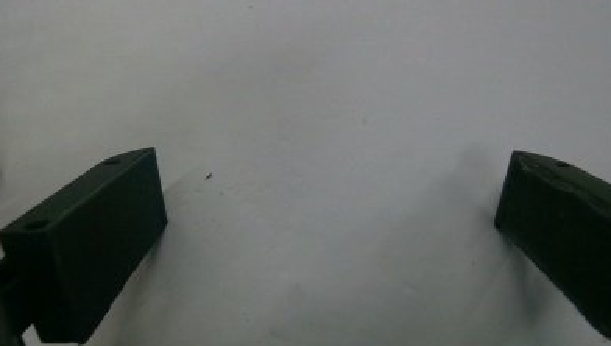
In this image, the depth of point <549, 11> is roughly 13.0 cm.
The estimated depth of point <465, 181> from the camera is 10.1 cm.
Looking at point <56, 50> and point <513, 201>, the one further back is point <56, 50>.
